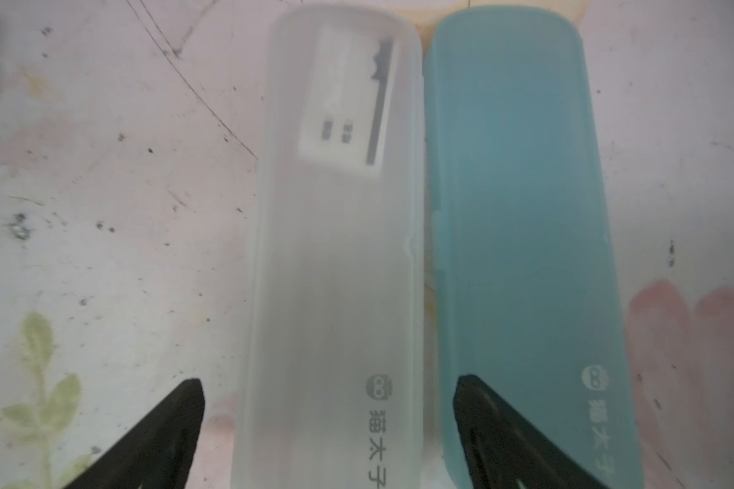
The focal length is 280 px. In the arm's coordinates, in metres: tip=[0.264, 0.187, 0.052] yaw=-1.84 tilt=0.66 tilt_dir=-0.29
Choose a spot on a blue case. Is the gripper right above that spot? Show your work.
Blue case: at (528, 297)
Where the gripper would land: (326, 364)
Offset right in the image: about 0.086 m
Offset up in the image: about 0.030 m
Image right, in the arm's axes = (cos(yaw), sin(yaw)) = (cos(-1.84), sin(-1.84)) = (-0.266, -0.964)
Image up, in the arm's axes = (-sin(yaw), cos(yaw)) = (0.964, -0.266)
Move = offset right * image right + offset up * image up = 0.086 * (-0.266, -0.964) + 0.030 * (0.964, -0.266) = (0.006, -0.091) m
New position = tip + move = (0.264, 0.187) + (0.006, -0.091) = (0.270, 0.096) m
Length of the move = sqrt(0.006^2 + (-0.091)^2) = 0.091 m
Lined up (within 0.02 m)? 0.091 >= 0.02, so no
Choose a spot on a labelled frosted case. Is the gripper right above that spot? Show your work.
Labelled frosted case: at (331, 381)
Where the gripper would land: (326, 364)
Offset right in the image: about 0.003 m
Offset up in the image: about -0.006 m
Image right, in the arm's axes = (cos(yaw), sin(yaw)) = (cos(-1.84), sin(-1.84)) = (-0.266, -0.964)
Image up, in the arm's axes = (-sin(yaw), cos(yaw)) = (0.964, -0.266)
Move = offset right * image right + offset up * image up = 0.003 * (-0.266, -0.964) + (-0.006) * (0.964, -0.266) = (-0.007, -0.001) m
New position = tip + move = (0.264, 0.187) + (-0.007, -0.001) = (0.257, 0.186) m
Length of the move = sqrt((-0.007)^2 + (-0.001)^2) = 0.007 m
Lined up (within 0.02 m)? 0.007 < 0.02, so yes
